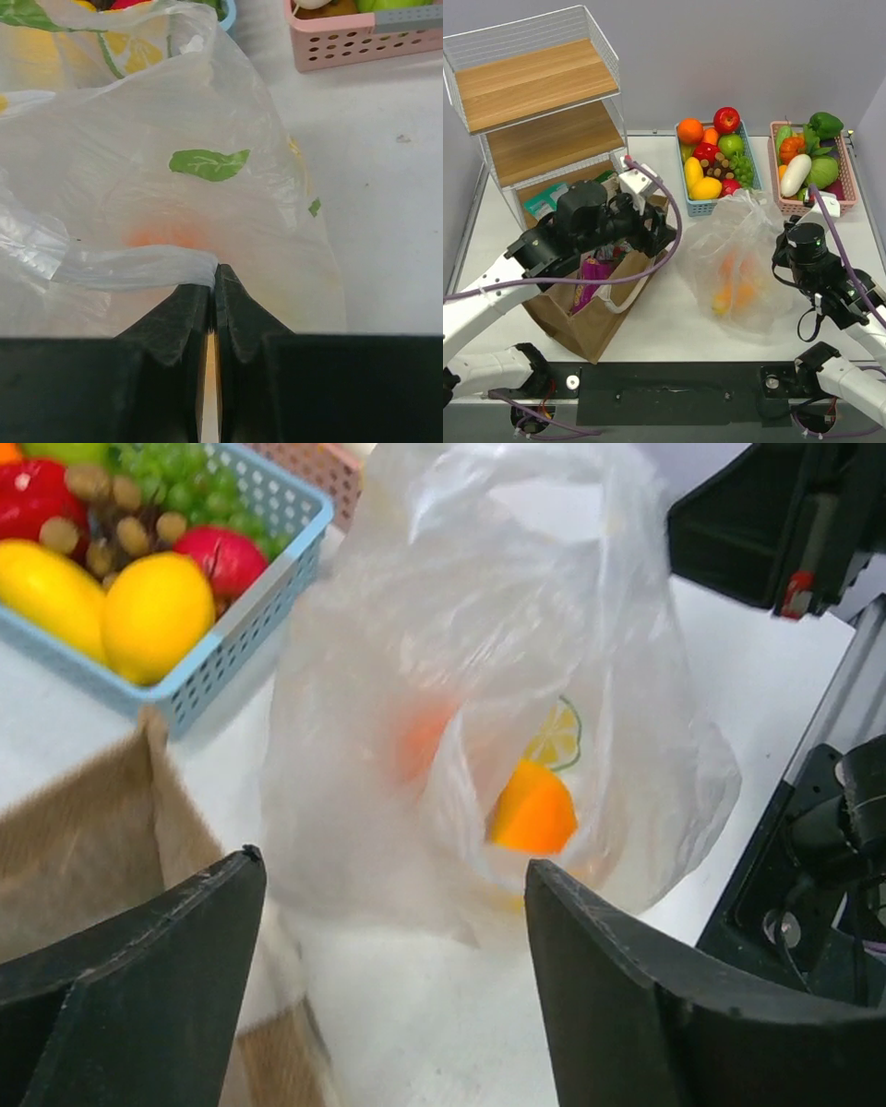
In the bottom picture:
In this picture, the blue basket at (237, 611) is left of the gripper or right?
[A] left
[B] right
[A] left

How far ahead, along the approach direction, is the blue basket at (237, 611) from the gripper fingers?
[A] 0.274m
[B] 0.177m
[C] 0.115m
[A] 0.274m

